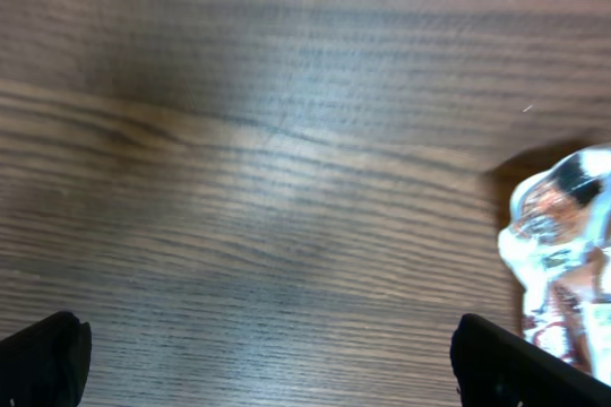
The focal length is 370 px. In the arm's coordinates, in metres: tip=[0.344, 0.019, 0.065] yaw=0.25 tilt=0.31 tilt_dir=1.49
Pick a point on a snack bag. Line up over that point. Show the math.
Snack bag: pixel (559, 237)
Going straight down, the gripper lands at: (239, 255)
Error right in the image ≈ 0.138 m
Error up in the image ≈ 0.010 m
Image right, in the arm's axes = (cos(yaw), sin(yaw)) = (cos(0.25), sin(0.25)) = (0.969, 0.247)
Image up, in the arm's axes = (-sin(yaw), cos(yaw)) = (-0.247, 0.969)
Move = error right · image right + error up · image up = 0.138 · (0.969, 0.247) + 0.010 · (-0.247, 0.969) = (0.131, 0.044) m
Target = tip + move = (0.344, 0.019) + (0.131, 0.044) = (0.475, 0.063) m
Length of the move = √(0.131² + 0.044²) = 0.138 m
Lined up before the move (within 0.02 m)? 0.138 ≥ 0.02, so no
